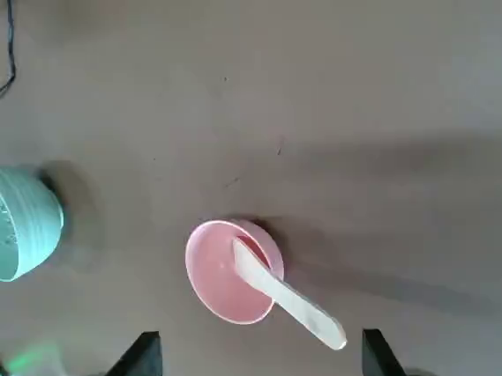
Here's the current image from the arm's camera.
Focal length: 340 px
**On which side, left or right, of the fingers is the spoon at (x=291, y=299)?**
right

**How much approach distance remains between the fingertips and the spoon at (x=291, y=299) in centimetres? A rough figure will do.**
~15 cm

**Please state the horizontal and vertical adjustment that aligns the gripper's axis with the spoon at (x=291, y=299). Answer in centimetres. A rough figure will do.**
right: 2 cm, down: 4 cm

